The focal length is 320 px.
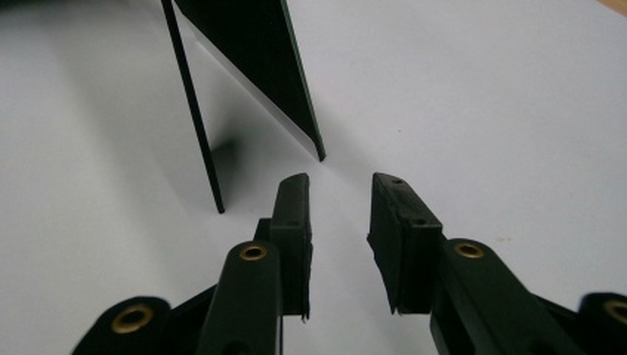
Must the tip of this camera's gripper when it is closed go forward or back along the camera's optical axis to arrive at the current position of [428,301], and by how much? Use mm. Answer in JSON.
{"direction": "back", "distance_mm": 34}

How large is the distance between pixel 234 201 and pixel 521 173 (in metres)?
0.186

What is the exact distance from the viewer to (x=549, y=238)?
189 millimetres

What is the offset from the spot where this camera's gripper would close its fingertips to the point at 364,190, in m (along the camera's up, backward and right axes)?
(-0.001, -0.090, 0.023)

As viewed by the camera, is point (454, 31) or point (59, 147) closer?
point (59, 147)

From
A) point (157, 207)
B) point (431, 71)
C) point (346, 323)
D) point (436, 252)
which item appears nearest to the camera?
point (436, 252)

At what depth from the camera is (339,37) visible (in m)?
0.270

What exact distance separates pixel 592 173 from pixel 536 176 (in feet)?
0.127

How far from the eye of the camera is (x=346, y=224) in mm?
191

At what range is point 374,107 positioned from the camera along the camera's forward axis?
235mm

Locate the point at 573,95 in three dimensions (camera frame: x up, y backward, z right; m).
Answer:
(0.063, -0.244, 0.199)

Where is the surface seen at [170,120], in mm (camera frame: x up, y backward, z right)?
(40, -227, -101)

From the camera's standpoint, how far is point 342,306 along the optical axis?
0.555 feet

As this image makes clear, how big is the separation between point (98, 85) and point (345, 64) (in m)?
0.190

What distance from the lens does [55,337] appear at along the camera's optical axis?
0.161 metres

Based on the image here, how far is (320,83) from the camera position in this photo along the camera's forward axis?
24.5 centimetres

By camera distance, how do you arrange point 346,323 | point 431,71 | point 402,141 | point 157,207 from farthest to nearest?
point 431,71
point 402,141
point 157,207
point 346,323

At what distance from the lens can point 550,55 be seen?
26.4 centimetres

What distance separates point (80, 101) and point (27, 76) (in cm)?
5.4

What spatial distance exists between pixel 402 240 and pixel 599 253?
0.184 m

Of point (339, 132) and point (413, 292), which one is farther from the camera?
point (339, 132)

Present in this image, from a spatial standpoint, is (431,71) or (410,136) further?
(431,71)

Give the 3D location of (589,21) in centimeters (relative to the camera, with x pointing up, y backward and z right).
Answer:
(13.9, -28.6, 24.7)

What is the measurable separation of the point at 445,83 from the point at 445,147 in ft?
0.197

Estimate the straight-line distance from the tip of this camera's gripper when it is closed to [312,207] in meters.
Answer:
0.085

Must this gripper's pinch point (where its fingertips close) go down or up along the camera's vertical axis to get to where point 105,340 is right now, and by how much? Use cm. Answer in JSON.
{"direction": "down", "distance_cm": 2.0}

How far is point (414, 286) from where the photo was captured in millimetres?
77
